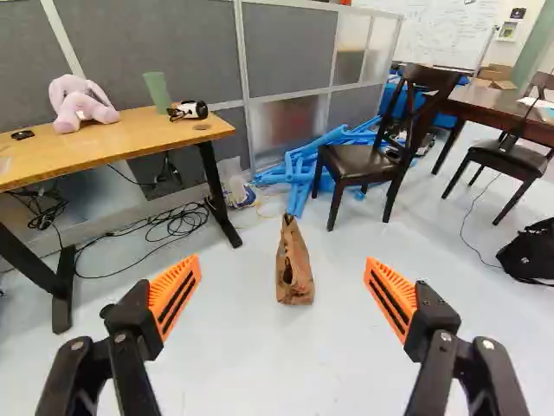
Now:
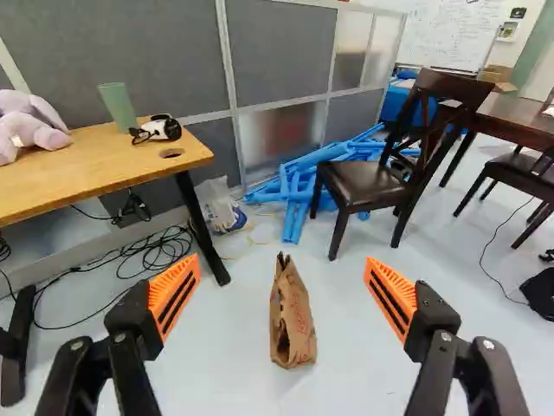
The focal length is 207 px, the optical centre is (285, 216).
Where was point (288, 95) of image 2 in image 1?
[294, 89]
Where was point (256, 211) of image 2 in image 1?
[263, 191]
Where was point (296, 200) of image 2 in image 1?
[299, 182]
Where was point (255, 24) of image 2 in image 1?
[266, 26]
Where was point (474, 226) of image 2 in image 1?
[460, 207]
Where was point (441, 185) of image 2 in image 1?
[433, 173]
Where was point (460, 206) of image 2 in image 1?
[447, 189]
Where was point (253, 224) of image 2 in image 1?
[260, 202]
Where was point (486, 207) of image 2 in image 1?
[472, 191]
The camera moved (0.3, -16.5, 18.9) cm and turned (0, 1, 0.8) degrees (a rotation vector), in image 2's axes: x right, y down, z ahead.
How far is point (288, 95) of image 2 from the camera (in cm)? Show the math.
Match in image 1: (294, 89)
Lens distortion: small
With the camera's turn undone = (294, 89) rotated by (0, -1, -0.8) degrees = (289, 89)
Parallax in y = 89 - 95 = -6 px, too small to triangulate
Estimated depth: about 146.9 cm
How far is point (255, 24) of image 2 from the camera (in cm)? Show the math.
Match in image 1: (266, 26)
Lens distortion: small
With the camera's turn undone = (266, 26) rotated by (0, -1, -0.8) degrees = (260, 26)
Parallax in x = 260 - 255 = 5 px, too small to triangulate
Estimated depth: about 111.4 cm
